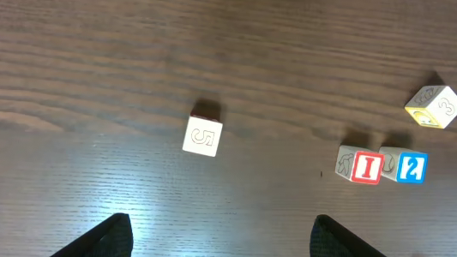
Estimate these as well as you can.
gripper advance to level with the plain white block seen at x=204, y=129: 14.6 cm.
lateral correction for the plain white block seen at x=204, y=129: Left.
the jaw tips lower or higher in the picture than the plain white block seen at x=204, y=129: Lower.
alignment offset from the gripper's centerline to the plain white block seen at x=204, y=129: Left by 1.2 cm and down by 3.3 cm.
